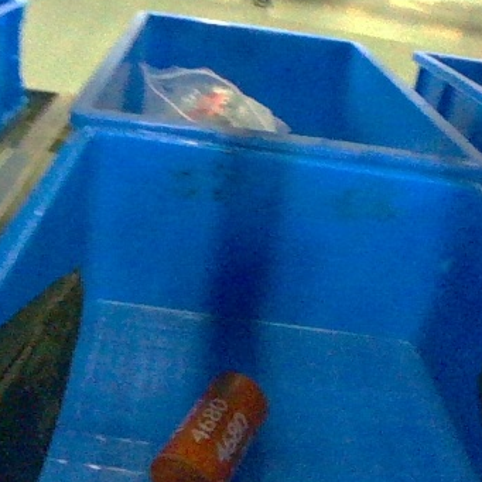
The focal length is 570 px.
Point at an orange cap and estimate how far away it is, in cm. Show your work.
Location: (209, 436)
Opposite edges: (184, 423), (237, 463)
Apparent size = sqrt((237 - 184)^2 + (463 - 423)^2) = 66 px
Real size ≈ 3.9 cm
Distance = focal length * real size / apparent size = 570 * 3.9 / 66 = 33.7 cm
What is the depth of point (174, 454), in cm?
31.9
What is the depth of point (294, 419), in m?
0.402
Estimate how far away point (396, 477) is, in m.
0.374
